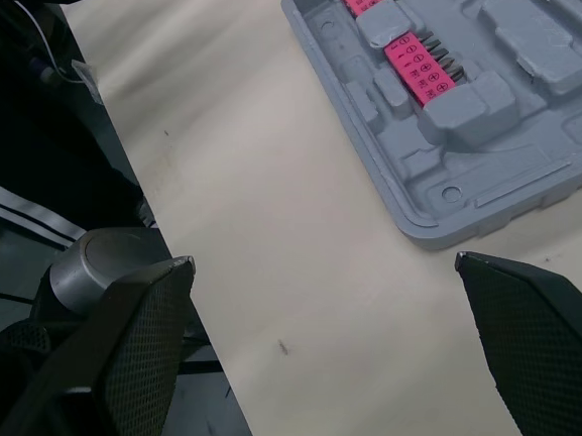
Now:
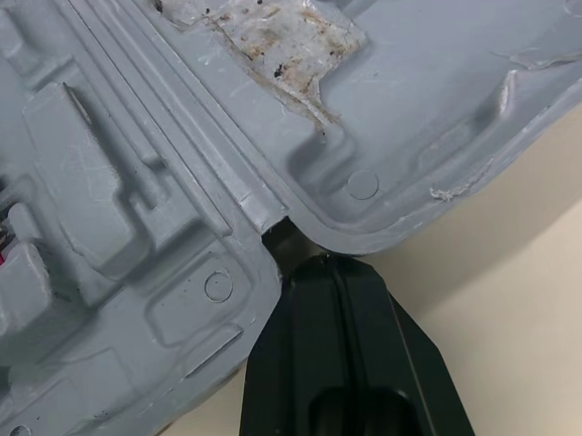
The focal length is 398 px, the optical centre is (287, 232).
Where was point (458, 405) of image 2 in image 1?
on the gripper
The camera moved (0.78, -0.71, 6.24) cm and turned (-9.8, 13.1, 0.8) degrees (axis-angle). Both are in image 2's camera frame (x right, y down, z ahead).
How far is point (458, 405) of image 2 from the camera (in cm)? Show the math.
In image 1: it moves with the camera, so can't triangulate
Depth: about 5.7 cm
